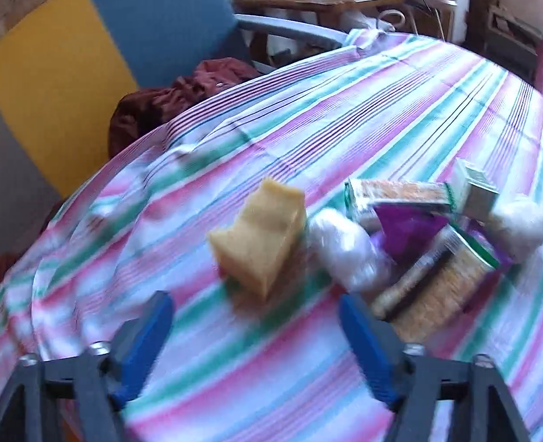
From the camera's viewpoint, the farther of pixel [400, 322] and pixel [110, 211] is pixel [110, 211].
The distance from pixel [400, 322] to pixel [223, 293] is fourteen centimetres.
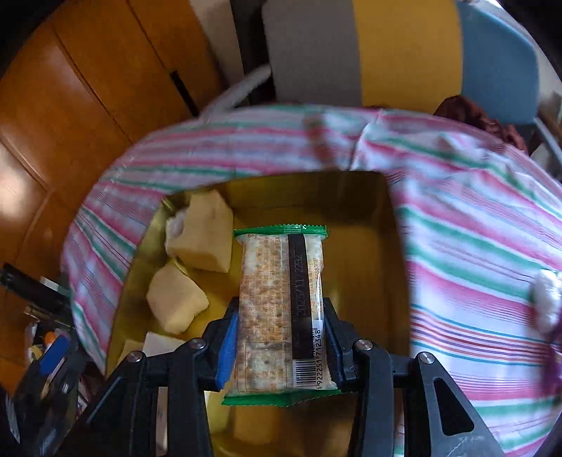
From the camera's viewpoint, the farther of pixel [103, 263] and pixel [129, 162] is pixel [129, 162].
The distance from pixel [396, 117] to pixel [401, 343] is forty centimetres.
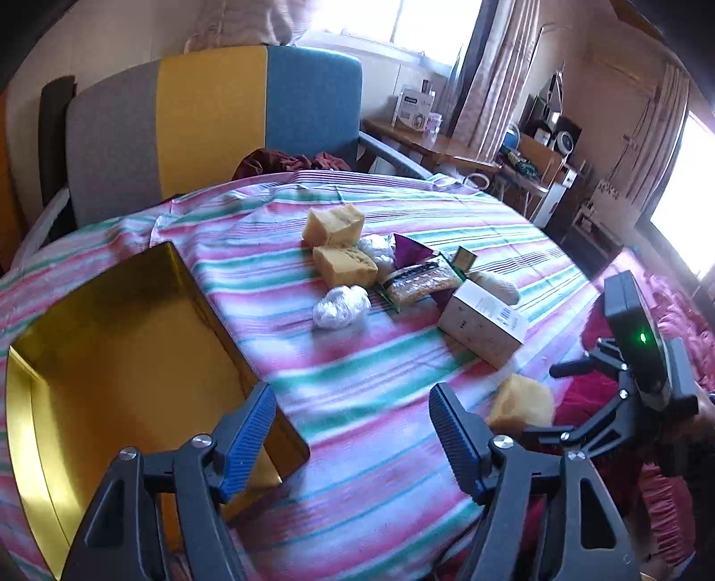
From the camera's viewpoint, the farther of pixel [517, 301] and pixel [244, 436] is pixel [517, 301].
The distance from pixel [267, 189] to pixel [331, 300] is twenty-eight centimetres.
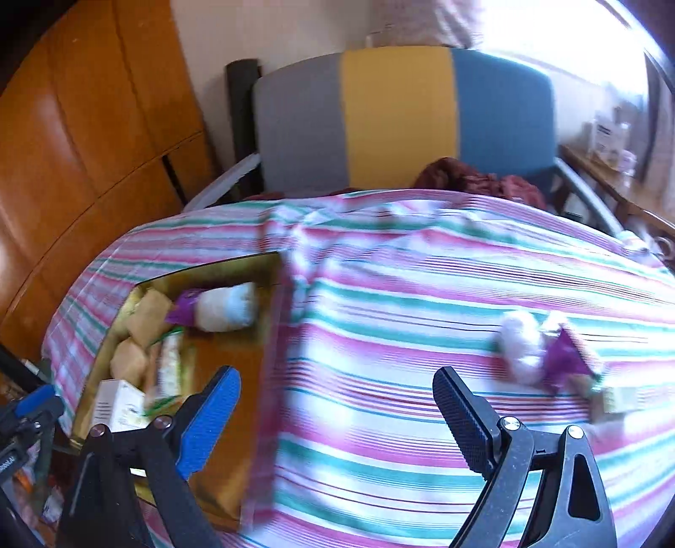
From the camera's viewpoint, the farther of pixel [254, 126] and pixel [379, 436] is pixel [254, 126].
The distance from pixel [379, 436] to pixel [246, 287] is twenty-one centimetres.
